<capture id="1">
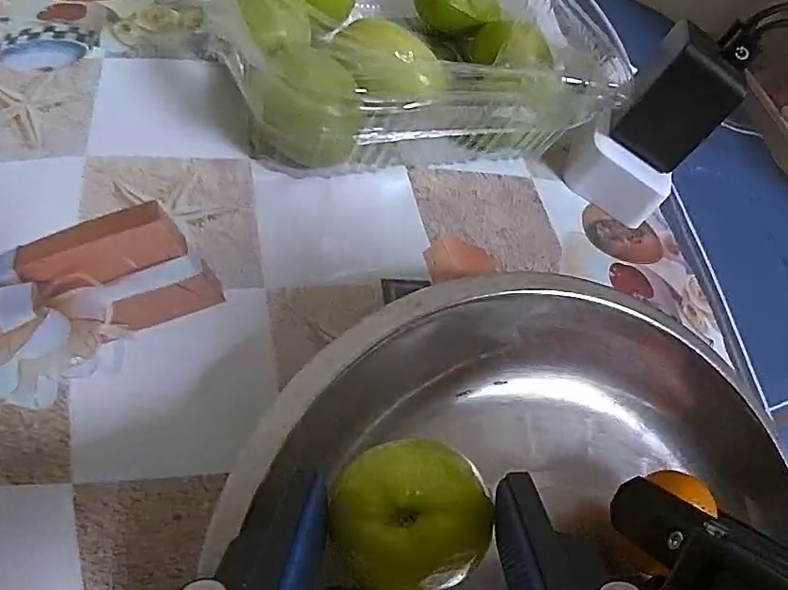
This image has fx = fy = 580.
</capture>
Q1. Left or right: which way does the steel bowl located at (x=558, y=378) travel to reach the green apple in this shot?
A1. left

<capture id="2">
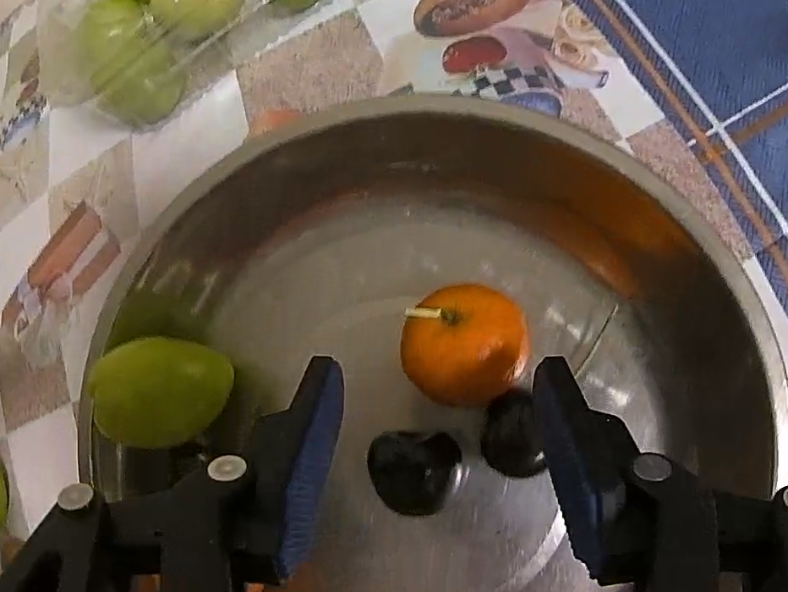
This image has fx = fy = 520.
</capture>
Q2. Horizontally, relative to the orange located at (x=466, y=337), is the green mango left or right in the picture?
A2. left

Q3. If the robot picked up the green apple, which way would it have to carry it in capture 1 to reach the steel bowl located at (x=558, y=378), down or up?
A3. up

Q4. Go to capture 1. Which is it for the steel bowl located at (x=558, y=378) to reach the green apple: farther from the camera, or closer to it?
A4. closer

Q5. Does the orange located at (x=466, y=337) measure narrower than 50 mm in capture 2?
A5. yes

